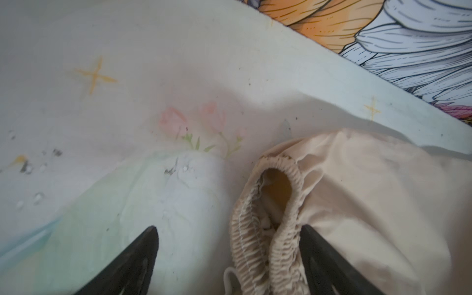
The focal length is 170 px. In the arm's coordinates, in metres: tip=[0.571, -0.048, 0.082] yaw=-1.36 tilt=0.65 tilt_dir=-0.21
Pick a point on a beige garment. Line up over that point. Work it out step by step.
Beige garment: pixel (356, 183)
Where the gripper would land: (208, 209)
Error right in the picture ≈ 0.170 m
Error up in the picture ≈ 0.018 m
Picture right, in the arm's axes = (cos(yaw), sin(yaw)) = (cos(-1.36), sin(-1.36)) = (0.209, -0.978)
Picture up, in the arm's axes = (-sin(yaw), cos(yaw)) = (0.978, 0.209)
Move = error right × picture right + error up × picture up = 0.170 × (0.209, -0.978) + 0.018 × (0.978, 0.209) = (0.053, -0.162) m
New position = tip + move = (0.571, -0.048) + (0.053, -0.162) = (0.624, -0.210) m
Distance to move = √(0.053² + (-0.162)²) = 0.170 m
Lined up before moving (within 0.02 m)? 0.170 ≥ 0.02, so no
